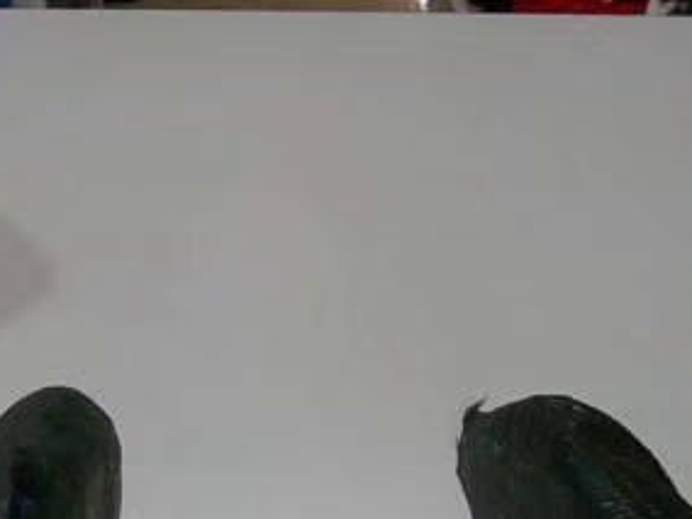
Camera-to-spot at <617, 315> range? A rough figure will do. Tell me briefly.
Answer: About 31 centimeters from the camera.
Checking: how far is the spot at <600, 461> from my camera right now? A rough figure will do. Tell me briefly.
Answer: About 8 centimeters from the camera.
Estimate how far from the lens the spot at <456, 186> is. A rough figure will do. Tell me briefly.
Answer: Roughly 40 centimeters from the viewpoint.
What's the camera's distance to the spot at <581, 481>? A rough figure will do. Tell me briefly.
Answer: I'd estimate 8 centimeters.
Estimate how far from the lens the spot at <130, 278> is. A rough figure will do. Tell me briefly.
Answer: I'd say 35 centimeters.
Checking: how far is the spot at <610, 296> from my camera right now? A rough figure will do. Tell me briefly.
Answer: 32 centimeters from the camera.
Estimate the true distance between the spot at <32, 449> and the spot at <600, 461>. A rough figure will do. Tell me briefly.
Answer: Approximately 5 centimeters.
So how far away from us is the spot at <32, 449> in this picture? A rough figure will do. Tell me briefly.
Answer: About 8 centimeters from the camera.
